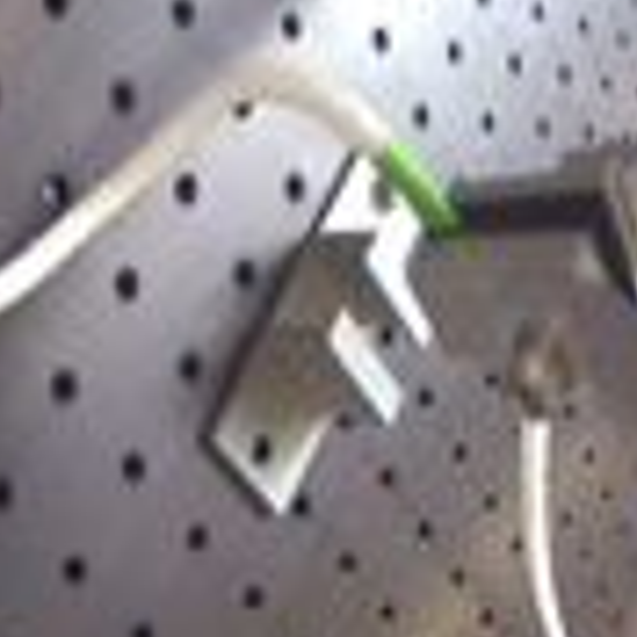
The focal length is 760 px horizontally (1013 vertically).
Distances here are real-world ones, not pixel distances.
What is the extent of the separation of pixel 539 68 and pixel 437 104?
0.061 meters

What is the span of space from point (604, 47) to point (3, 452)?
0.887 feet

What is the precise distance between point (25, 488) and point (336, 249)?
0.093 meters

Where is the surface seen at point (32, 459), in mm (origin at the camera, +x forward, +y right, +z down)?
(167, -66, 25)

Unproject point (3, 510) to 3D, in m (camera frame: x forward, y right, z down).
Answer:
(0.165, -0.073, 0.034)

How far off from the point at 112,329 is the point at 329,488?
0.078 meters

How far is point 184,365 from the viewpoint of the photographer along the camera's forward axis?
0.656 feet

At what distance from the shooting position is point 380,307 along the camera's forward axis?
0.674 feet

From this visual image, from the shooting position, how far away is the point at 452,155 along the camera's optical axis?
25.0 centimetres

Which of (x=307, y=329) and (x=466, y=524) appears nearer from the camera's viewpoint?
(x=307, y=329)

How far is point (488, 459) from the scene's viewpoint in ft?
0.889

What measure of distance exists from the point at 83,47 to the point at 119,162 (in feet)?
0.075

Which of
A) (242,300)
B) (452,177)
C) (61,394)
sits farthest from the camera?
(452,177)

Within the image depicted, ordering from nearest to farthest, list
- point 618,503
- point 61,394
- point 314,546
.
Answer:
point 61,394, point 314,546, point 618,503

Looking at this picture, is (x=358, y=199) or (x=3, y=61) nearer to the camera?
(x=3, y=61)

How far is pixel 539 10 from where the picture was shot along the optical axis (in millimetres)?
281

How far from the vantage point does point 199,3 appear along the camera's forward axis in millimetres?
188

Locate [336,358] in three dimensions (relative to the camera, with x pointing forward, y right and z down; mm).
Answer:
(189, 4, 7)

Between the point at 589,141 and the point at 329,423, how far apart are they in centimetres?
16.2

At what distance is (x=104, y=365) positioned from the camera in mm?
178

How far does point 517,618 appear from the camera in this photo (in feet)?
0.951

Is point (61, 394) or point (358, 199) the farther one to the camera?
point (358, 199)

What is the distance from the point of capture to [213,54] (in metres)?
0.191
